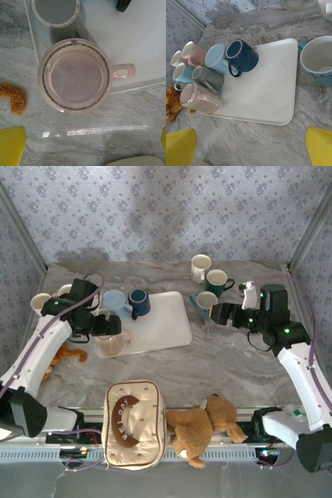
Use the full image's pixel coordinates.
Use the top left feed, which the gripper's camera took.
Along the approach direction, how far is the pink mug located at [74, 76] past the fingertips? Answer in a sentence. The fingertips would draw even with the pink mug located at [74, 76] after a forward move of 6.4 cm.
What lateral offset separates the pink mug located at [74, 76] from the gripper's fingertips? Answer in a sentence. The side offset from the fingertips to the pink mug located at [74, 76] works out to 2.0 cm to the left.
